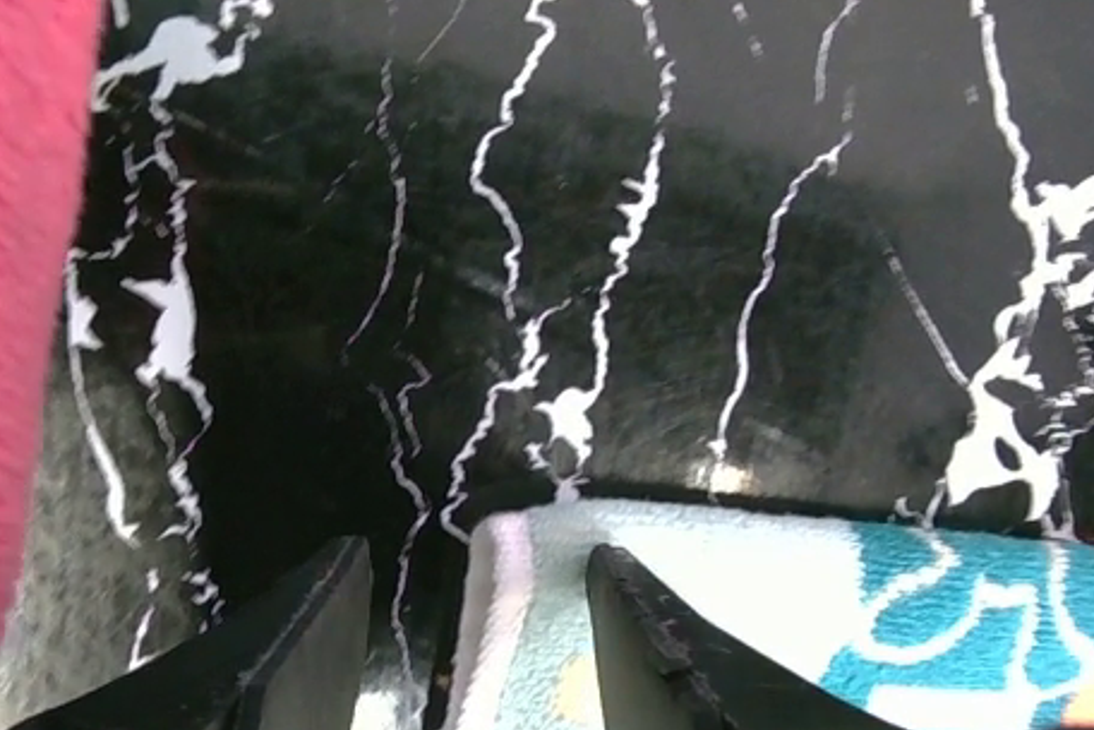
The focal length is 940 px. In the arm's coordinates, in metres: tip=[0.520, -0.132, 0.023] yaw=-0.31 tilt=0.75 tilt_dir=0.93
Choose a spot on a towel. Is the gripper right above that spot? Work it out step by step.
Towel: pixel (982, 642)
Spot straight below the gripper: (466, 564)
Gap right in the picture ≈ 0.099 m
Gap up in the picture ≈ -0.020 m
Picture right, in the arm's axes = (cos(yaw), sin(yaw)) = (cos(-0.31), sin(-0.31)) = (0.952, -0.305)
Picture up, in the arm's axes = (-sin(yaw), cos(yaw)) = (0.305, 0.952)
Move = gap right · picture right + gap up · picture up = 0.099 · (0.952, -0.305) + (-0.020) · (0.305, 0.952) = (0.088, -0.049) m
New position = tip + move = (0.520, -0.132) + (0.088, -0.049) = (0.608, -0.181) m
Distance to move = √(0.088² + (-0.049)²) = 0.101 m
Lined up (within 0.02 m)? 0.101 ≥ 0.02, so no
